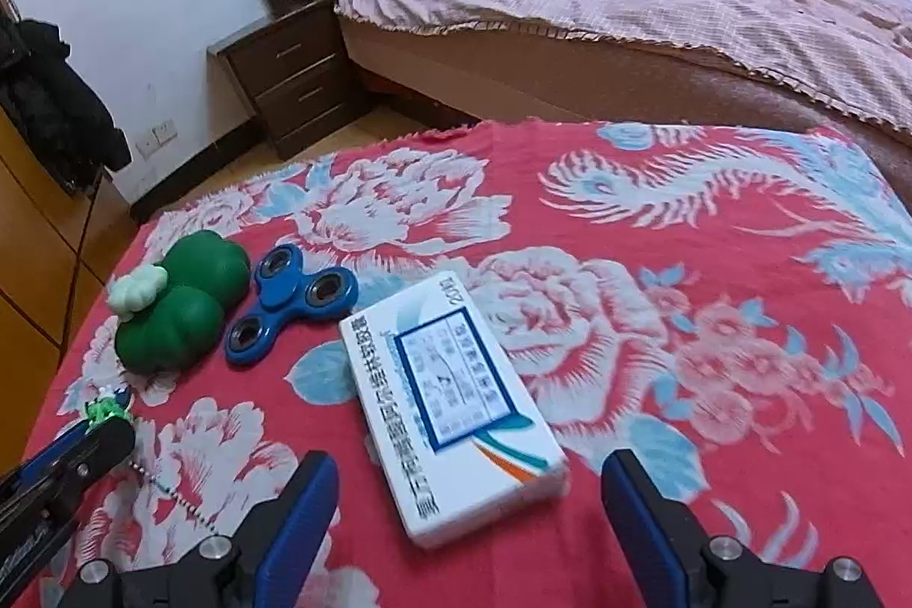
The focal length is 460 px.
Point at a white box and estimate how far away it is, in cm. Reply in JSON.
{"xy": [467, 447], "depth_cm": 12.9}
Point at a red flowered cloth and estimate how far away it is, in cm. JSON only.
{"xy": [733, 306], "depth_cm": 15.8}
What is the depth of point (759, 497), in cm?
11.6
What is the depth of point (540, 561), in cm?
12.4
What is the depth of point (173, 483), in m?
0.166
